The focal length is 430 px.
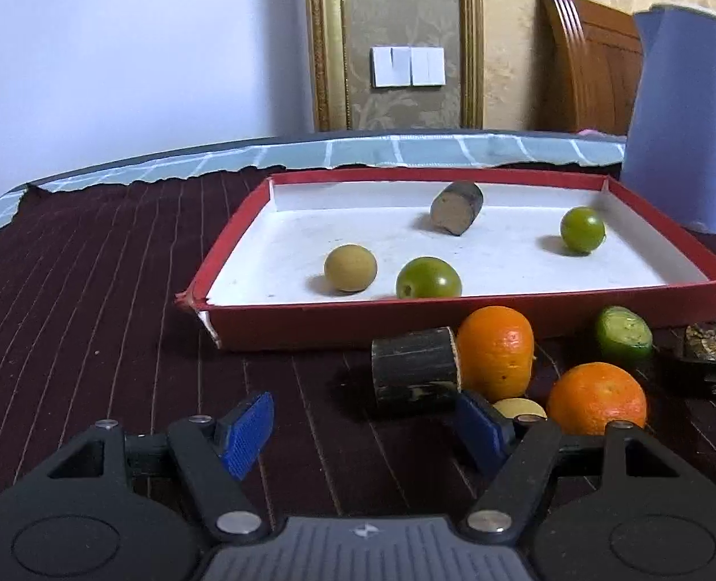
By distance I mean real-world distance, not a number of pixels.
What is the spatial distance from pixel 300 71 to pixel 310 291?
774mm

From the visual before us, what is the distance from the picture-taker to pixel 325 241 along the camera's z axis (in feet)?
1.03

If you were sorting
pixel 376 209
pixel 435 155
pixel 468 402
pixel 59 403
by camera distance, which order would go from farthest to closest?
1. pixel 435 155
2. pixel 376 209
3. pixel 59 403
4. pixel 468 402

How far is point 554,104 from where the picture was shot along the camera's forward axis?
98.5cm

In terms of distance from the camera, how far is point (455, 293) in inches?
8.44

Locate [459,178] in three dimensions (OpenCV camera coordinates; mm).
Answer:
(86, -97, 352)

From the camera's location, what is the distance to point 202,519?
6.1 centimetres

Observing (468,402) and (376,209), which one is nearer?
(468,402)

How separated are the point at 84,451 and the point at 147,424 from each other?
10.7 cm

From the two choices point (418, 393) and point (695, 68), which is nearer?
point (418, 393)

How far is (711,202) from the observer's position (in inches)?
12.35

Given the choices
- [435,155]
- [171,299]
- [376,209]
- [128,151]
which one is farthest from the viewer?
[128,151]

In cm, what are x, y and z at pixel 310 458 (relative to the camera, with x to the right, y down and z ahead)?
(-1.9, 6.7, 16.1)

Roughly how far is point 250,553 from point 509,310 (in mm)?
151

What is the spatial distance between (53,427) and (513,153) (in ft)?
1.86

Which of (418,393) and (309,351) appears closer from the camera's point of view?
(418,393)

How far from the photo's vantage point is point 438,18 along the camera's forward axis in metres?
0.80

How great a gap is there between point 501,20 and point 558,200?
82.6 centimetres

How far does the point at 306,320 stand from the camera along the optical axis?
19.8 centimetres

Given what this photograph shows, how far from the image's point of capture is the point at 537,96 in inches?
40.35

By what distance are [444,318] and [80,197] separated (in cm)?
51.0

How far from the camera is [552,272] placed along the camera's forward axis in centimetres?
26.4

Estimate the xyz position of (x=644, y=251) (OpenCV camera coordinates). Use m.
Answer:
(0.226, -0.031, 0.284)
